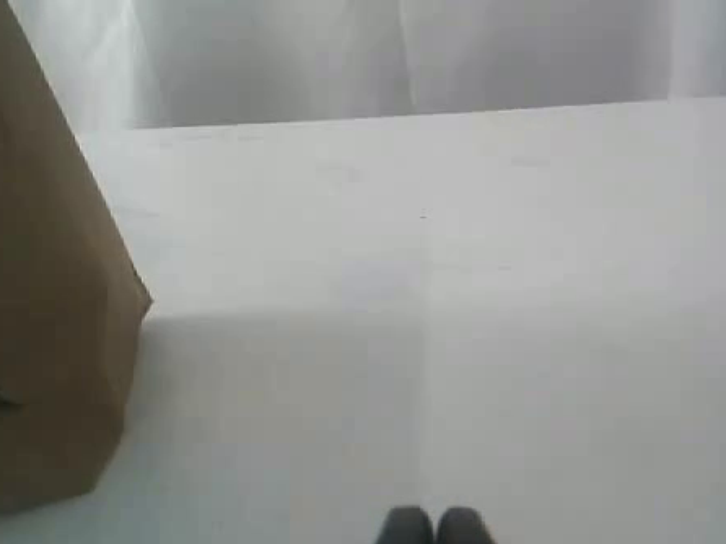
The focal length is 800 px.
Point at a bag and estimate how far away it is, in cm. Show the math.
Location: (23, 297)
Endpoints: (24, 39), (24, 507)
Size in the image = 507 − 39 = 468 px
True size ≈ 18.9 cm
Depth = focal length × true size ÷ size in the image = 800 × 18.9 ÷ 468 = 32.3 cm
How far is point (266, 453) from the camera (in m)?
0.369
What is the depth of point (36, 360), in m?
0.339
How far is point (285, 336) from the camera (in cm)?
44.6
